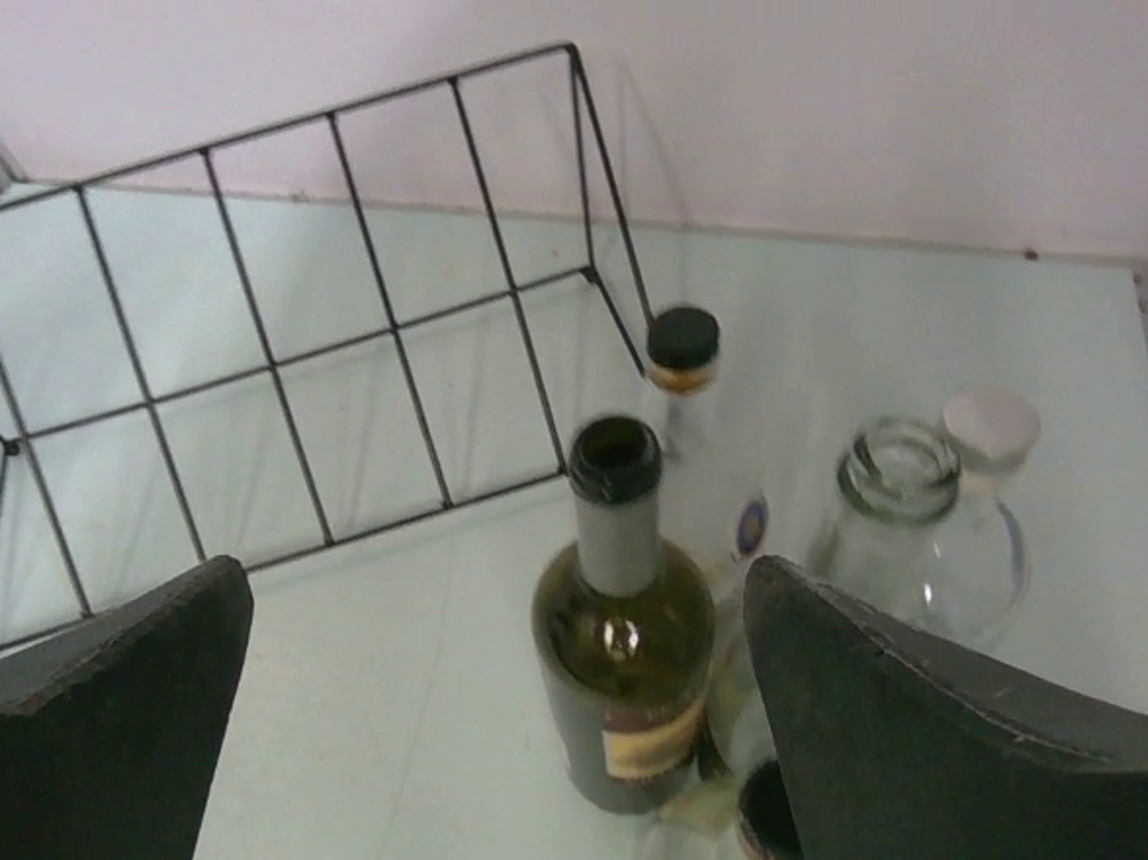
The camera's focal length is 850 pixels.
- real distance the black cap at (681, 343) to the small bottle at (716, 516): 9.9 cm
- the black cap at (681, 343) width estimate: 2.6 cm
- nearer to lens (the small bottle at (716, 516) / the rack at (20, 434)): the small bottle
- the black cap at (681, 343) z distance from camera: 32.1 cm
